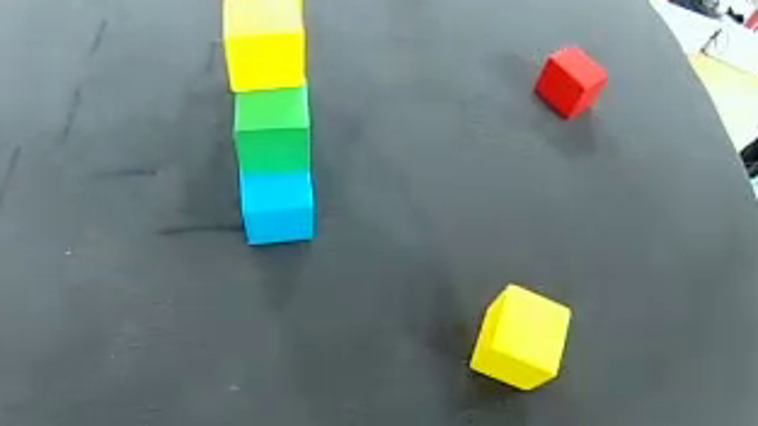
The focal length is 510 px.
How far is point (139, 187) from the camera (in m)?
0.250
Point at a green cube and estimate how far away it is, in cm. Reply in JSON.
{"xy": [267, 117], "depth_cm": 19.2}
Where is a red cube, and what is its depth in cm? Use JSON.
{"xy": [570, 85], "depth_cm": 25.8}
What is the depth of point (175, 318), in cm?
22.4
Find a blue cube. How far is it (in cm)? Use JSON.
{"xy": [279, 197], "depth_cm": 21.3}
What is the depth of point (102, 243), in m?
0.237
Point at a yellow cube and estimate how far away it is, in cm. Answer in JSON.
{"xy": [521, 342], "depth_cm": 19.2}
